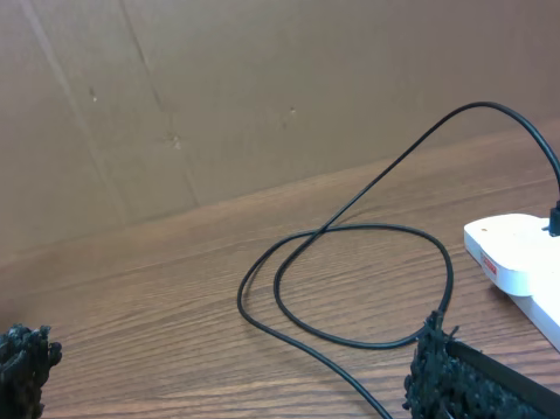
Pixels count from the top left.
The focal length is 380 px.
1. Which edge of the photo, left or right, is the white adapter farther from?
Left
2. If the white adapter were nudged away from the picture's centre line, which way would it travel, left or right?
Right
